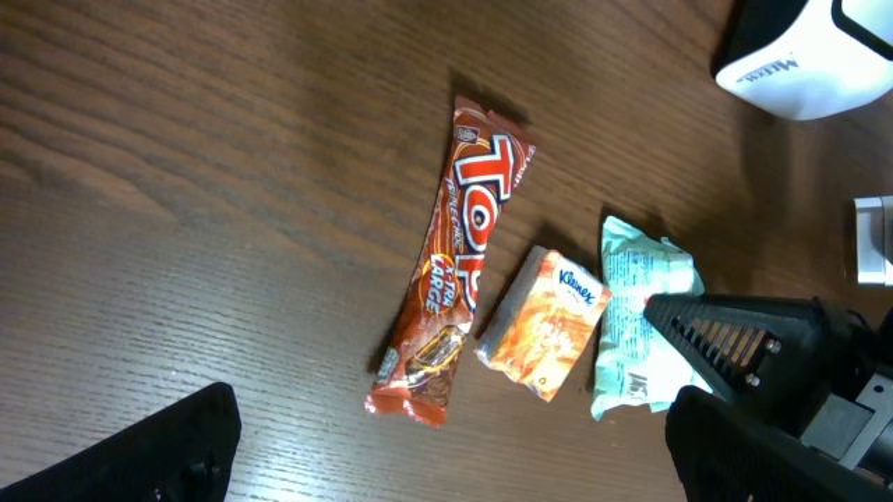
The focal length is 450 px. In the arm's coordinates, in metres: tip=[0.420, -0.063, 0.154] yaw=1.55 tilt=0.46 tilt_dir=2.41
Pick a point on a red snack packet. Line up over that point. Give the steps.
Red snack packet: at (491, 152)
Going straight down, the gripper lands at: (356, 282)
Error right in the image ≈ 0.063 m
Error up in the image ≈ 0.068 m
Image right, in the arm's axes = (cos(yaw), sin(yaw)) = (cos(1.55), sin(1.55)) = (0.021, 1.000)
Image up, in the arm's axes = (-sin(yaw), cos(yaw)) = (-1.000, 0.021)
Move = error right × image right + error up × image up = 0.063 × (0.021, 1.000) + 0.068 × (-1.000, 0.021) = (-0.067, 0.064) m
Goal = tip + move = (0.420, -0.063) + (-0.067, 0.064) = (0.353, 0.001) m
Length of the move = √((-0.067)² + 0.064²) = 0.093 m
Lined up to begin with (within 0.02 m)? 0.093 ≥ 0.02, so no
